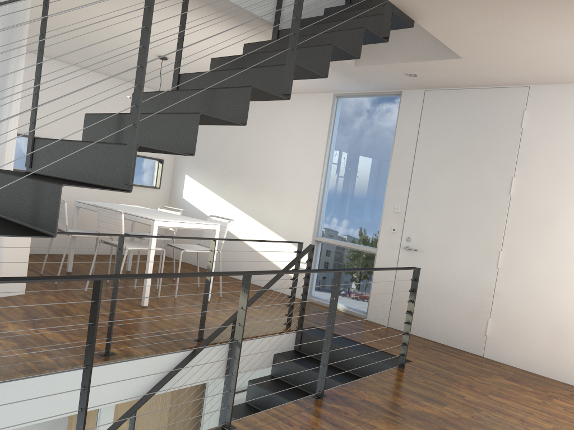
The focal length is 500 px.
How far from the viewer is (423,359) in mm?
3728

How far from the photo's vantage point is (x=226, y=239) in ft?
11.3

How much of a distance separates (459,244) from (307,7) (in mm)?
2263

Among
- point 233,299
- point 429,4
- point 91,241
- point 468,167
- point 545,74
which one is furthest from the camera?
point 91,241

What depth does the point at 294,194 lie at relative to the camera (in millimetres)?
5436

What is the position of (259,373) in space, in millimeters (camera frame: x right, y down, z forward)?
(-278, 1492, 5083)

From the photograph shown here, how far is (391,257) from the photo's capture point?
4.62 metres

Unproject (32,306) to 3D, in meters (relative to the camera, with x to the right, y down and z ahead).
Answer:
(-1.86, 0.57, 3.63)

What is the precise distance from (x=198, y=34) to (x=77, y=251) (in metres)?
3.41

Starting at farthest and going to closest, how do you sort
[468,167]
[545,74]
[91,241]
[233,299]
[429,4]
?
[91,241] → [233,299] → [468,167] → [545,74] → [429,4]

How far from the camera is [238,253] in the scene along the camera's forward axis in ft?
19.6

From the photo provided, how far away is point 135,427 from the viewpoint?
406 cm

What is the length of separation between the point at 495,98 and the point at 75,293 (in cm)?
384

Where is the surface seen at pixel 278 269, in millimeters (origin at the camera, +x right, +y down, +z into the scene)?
(-91, 464, 5535)

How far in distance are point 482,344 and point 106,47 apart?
13.9ft

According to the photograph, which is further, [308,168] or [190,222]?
[308,168]

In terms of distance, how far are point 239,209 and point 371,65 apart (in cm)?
260

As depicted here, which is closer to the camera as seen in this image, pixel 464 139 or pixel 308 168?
pixel 464 139

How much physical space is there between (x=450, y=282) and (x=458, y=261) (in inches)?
7.5

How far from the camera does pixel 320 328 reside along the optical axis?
420 centimetres

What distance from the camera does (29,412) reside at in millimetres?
2510

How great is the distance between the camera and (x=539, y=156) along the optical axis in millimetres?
3830

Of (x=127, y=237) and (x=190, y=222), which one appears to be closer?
(x=190, y=222)
